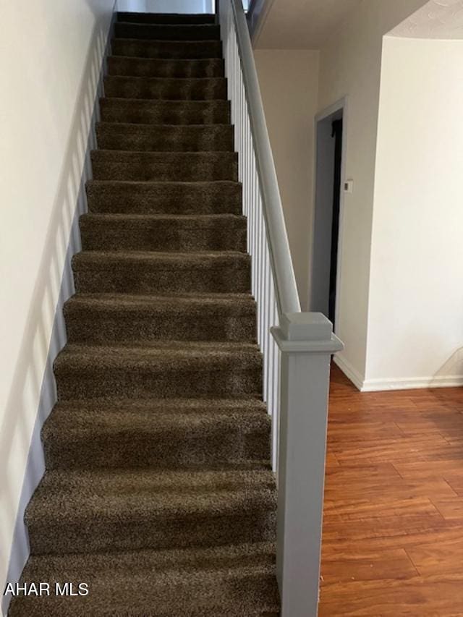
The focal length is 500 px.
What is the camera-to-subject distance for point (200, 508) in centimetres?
170

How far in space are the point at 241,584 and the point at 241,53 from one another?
92.7 inches

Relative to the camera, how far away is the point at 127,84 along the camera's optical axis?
141 inches

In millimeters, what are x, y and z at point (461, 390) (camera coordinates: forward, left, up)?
(3500, -1596, -573)

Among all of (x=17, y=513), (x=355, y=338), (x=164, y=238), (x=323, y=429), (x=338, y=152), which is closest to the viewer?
(x=323, y=429)

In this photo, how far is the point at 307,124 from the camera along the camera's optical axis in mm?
4402

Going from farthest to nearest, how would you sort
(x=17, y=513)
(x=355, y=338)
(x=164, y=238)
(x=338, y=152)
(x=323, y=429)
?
(x=338, y=152) > (x=355, y=338) > (x=164, y=238) > (x=17, y=513) > (x=323, y=429)

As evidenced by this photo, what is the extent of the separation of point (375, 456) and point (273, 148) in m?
2.82

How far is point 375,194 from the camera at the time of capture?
128 inches

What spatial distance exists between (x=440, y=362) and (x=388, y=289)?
0.67m

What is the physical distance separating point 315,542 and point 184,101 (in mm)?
2956

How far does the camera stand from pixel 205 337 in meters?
2.30

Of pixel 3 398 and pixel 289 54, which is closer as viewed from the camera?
pixel 3 398

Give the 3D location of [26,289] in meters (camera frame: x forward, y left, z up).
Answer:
(1.77, 0.72, 0.07)

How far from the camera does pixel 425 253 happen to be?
3.37 meters

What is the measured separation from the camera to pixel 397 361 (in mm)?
3508

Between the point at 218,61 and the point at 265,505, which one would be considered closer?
the point at 265,505

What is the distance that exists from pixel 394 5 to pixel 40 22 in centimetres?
198

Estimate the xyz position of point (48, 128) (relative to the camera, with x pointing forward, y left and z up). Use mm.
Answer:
(2098, 761, 750)

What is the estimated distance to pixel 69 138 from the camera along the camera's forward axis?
2457 mm

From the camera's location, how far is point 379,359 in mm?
3488

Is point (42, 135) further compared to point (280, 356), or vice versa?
point (42, 135)

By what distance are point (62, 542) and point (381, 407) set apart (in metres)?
2.17
